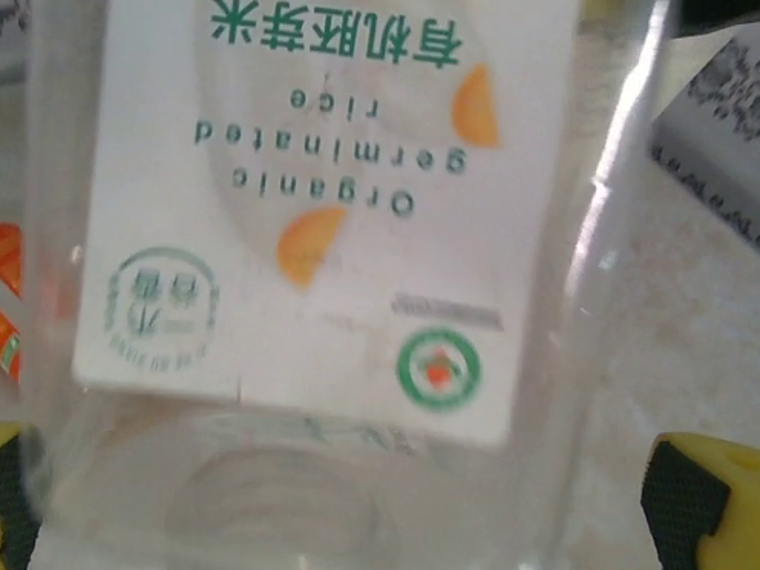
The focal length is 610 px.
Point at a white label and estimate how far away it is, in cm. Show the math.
Location: (339, 43)
Opposite edges: (102, 99), (552, 167)
Apparent span = sqrt((552 - 102)^2 + (167 - 99)^2) = 455 px
True span ≈ 5.8 cm
Depth = focal length * true span / apparent span = 610 * 5.8 / 455 = 7.8 cm
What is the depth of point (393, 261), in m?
0.08
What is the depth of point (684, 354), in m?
0.46
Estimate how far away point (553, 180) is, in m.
0.08
